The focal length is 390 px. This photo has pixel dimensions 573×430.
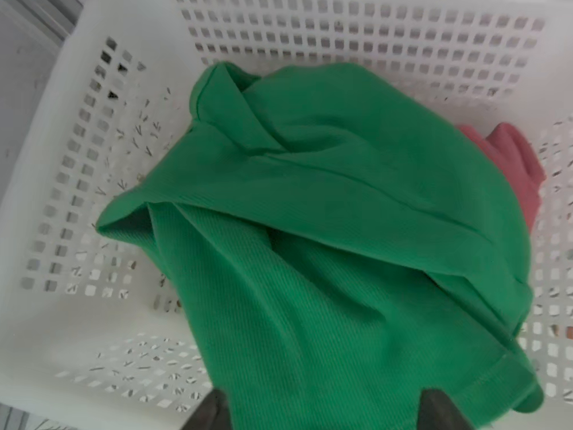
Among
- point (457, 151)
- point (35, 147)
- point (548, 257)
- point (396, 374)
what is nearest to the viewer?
point (396, 374)

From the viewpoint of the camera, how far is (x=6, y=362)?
230 mm

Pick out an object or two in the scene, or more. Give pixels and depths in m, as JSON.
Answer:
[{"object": "white basket", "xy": [9, 305], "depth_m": 0.244}]

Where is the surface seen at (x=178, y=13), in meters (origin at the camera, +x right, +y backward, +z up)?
(-0.078, -0.287, 0.139)

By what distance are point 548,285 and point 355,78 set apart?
0.556 feet

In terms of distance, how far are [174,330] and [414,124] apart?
0.232m

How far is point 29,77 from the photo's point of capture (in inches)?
14.71

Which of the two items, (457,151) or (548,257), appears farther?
(548,257)

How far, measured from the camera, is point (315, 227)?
0.183 m

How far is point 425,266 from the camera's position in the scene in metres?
0.172

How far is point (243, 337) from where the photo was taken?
184mm

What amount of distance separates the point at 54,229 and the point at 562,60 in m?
0.331

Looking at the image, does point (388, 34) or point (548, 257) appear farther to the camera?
point (388, 34)

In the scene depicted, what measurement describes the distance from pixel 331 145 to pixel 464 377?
0.126m

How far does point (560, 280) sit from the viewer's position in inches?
8.32

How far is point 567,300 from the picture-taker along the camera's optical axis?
199mm

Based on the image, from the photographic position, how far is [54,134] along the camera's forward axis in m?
0.256

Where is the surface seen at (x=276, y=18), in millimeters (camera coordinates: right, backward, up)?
(-6, -269, 130)
